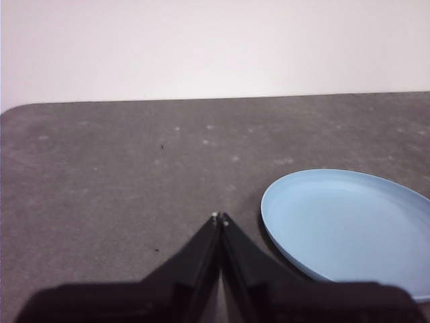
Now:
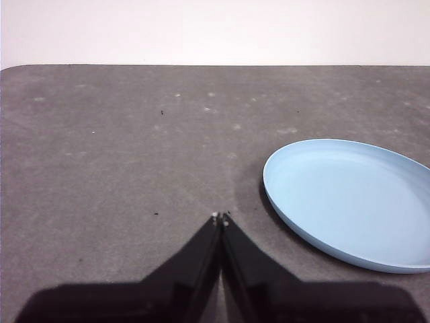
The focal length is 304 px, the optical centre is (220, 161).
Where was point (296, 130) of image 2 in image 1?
[292, 160]
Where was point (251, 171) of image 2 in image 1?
[250, 203]
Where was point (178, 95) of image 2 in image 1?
[177, 129]
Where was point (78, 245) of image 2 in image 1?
hidden
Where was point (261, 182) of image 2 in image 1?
[259, 214]
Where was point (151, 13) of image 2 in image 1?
[151, 52]
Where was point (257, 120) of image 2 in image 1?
[254, 151]
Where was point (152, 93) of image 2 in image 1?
[153, 128]
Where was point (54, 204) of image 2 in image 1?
[57, 244]
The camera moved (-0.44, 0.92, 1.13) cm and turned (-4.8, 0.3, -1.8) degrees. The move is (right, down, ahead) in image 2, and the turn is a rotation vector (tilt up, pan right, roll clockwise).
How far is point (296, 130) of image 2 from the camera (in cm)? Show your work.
Match in image 1: (292, 160)
Lens distortion: small
With the camera's turn undone = (292, 160) rotated by (4.8, -0.3, 1.8) degrees = (291, 137)
Parallax in y = 137 − 130 = 7 px, too small to triangulate
Depth ≈ 47.6 cm
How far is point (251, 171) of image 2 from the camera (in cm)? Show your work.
Match in image 1: (250, 203)
Lens distortion: small
With the camera's turn undone = (250, 203) rotated by (4.8, -0.3, 1.8) degrees = (247, 178)
Parallax in y = 178 − 171 = 7 px, too small to triangulate
Depth ≈ 37.2 cm
